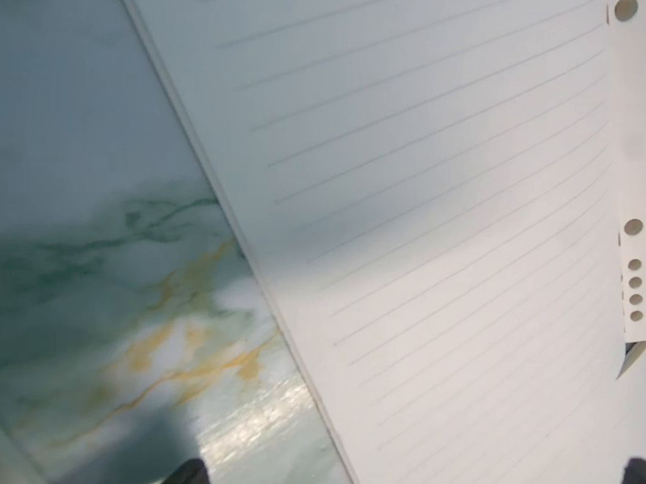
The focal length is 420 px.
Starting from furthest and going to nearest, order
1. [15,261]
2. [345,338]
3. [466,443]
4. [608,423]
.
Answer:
1. [608,423]
2. [466,443]
3. [345,338]
4. [15,261]

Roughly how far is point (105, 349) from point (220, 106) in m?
0.052

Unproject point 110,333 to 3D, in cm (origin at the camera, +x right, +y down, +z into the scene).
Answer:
(-4.1, 1.7, 9.4)

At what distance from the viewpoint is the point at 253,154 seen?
98mm

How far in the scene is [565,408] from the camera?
0.178 metres

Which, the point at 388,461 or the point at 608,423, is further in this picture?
the point at 608,423

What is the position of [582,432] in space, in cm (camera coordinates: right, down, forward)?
(13.1, 9.1, 19.0)

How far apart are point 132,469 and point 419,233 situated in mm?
87

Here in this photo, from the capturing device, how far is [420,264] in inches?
4.88

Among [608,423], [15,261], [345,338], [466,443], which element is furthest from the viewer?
[608,423]

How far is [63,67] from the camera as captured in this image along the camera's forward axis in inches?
3.26

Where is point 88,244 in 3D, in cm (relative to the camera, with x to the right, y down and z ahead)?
(-4.3, 0.0, 9.0)

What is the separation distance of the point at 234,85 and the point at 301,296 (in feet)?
0.160

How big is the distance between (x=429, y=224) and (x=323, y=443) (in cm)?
6.7

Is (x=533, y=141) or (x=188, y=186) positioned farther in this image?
(x=533, y=141)

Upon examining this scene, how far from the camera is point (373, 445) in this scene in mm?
132

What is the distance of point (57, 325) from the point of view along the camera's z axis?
3.55 inches

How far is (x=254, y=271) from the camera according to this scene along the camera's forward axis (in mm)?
104

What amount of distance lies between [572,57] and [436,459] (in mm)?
142

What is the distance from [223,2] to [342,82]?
0.094 feet

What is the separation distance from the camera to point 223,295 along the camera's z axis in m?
0.102

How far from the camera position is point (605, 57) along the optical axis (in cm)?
14.0

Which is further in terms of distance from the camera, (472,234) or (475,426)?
(475,426)
